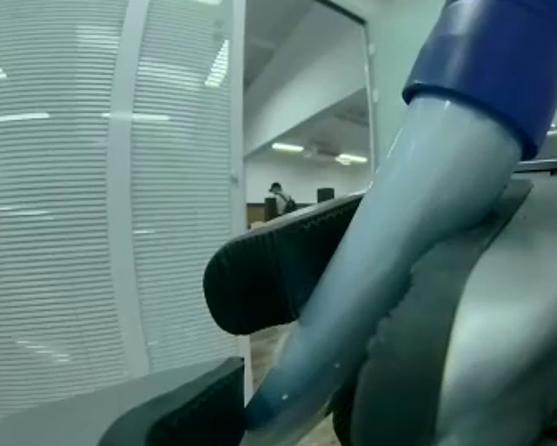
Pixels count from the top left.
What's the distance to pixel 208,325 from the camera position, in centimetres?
Maybe 99.0 centimetres.
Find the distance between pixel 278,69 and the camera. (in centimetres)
The depth is 337.5 centimetres.
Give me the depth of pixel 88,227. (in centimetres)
Roughly 77.4 centimetres.
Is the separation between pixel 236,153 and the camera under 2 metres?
Yes
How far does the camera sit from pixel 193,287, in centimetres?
Pixel 193,287 sits about 96.1 centimetres away.
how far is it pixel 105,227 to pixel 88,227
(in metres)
About 0.060 metres, straight-line.
